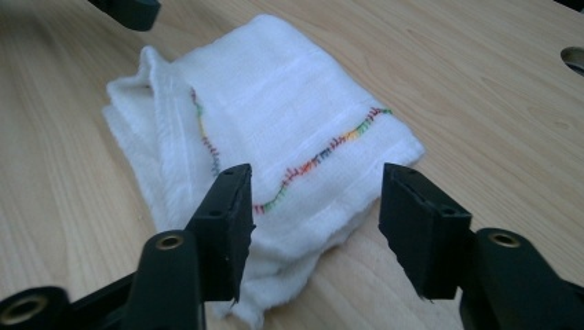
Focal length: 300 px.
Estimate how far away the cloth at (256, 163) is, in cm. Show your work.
Actual size ≈ 13.2 cm
Edge pixels: (143, 50), (337, 244)
Apparent size = √((337 − 143)² + (244 − 50)²) = 274 px
Distance = focal length × actual size ÷ apparent size = 300 × 13.2 ÷ 274 = 14.5 cm
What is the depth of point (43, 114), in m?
0.18
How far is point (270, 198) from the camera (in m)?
0.14
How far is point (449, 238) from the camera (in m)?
0.07
